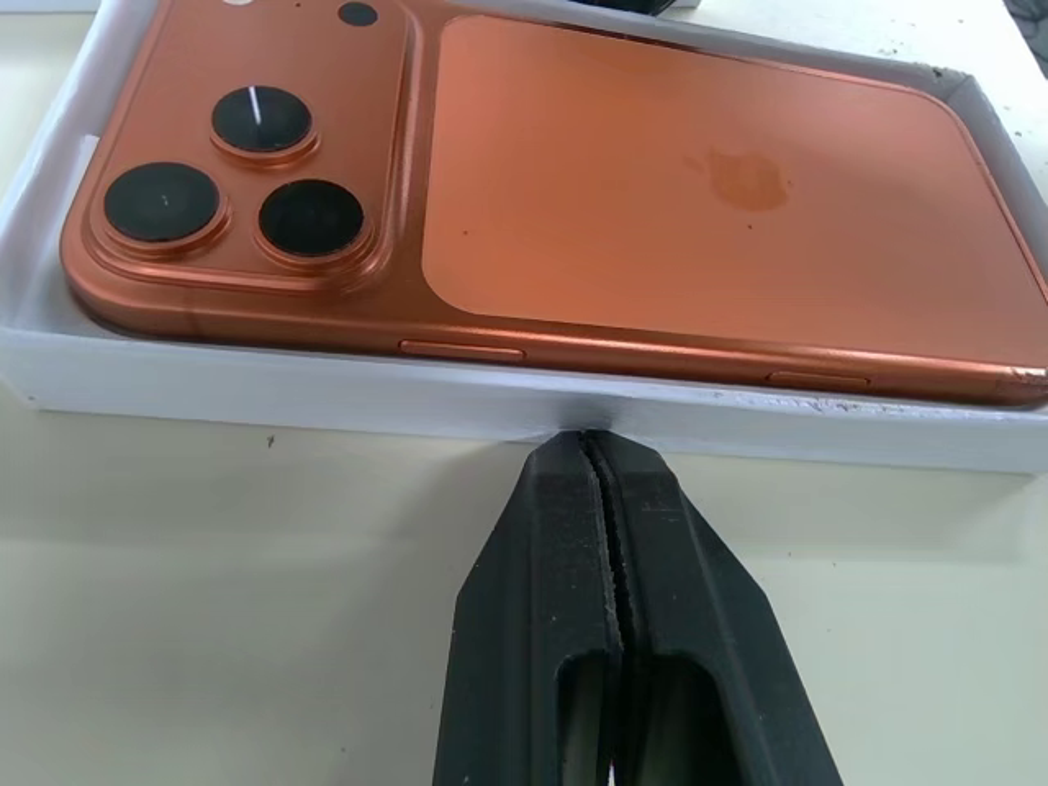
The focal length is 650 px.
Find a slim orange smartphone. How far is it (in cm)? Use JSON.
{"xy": [420, 179], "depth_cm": 9.4}
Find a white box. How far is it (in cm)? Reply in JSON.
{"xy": [67, 364], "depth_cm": 8.1}
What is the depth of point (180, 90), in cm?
9.2
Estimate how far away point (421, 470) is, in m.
0.098
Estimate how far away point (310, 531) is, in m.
0.093
